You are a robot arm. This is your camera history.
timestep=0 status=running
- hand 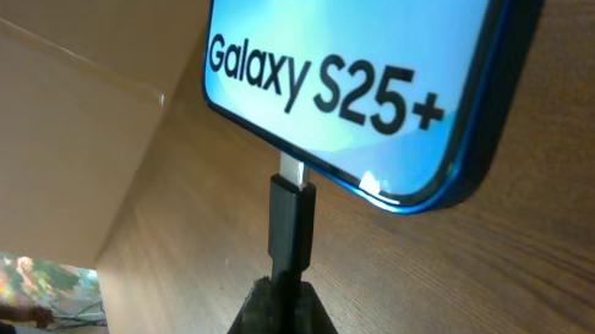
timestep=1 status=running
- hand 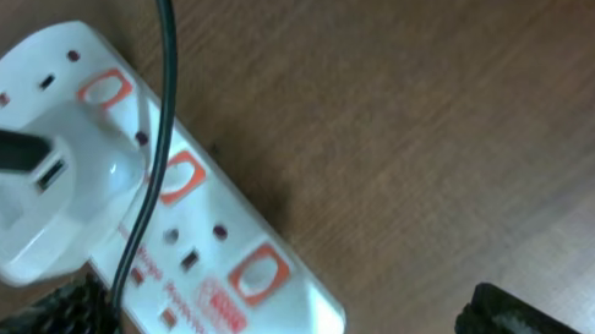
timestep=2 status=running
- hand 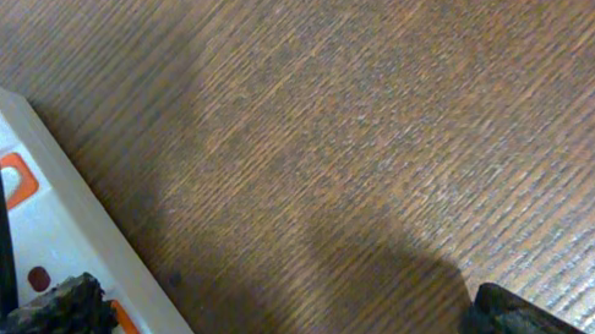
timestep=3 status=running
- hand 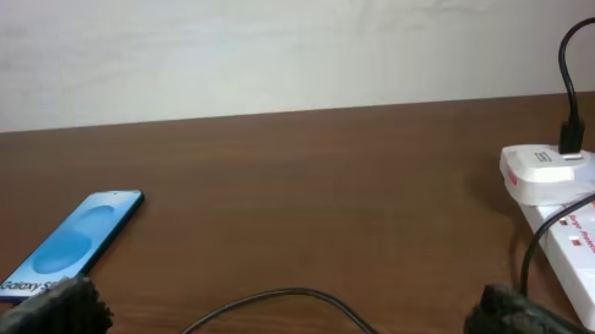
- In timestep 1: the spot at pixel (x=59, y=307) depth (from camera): 76 mm
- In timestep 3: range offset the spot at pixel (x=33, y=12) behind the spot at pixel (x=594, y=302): 351 mm
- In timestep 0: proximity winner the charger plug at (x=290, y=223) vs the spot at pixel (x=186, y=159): The charger plug at (x=290, y=223)
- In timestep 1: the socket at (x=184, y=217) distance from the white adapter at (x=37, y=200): 54 mm
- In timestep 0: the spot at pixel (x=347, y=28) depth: 60 mm
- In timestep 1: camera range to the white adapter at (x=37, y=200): 143 mm
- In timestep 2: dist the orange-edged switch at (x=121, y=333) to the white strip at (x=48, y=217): 39 mm
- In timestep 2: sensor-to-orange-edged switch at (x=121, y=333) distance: 99 mm
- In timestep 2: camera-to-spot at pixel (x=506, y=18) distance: 113 mm
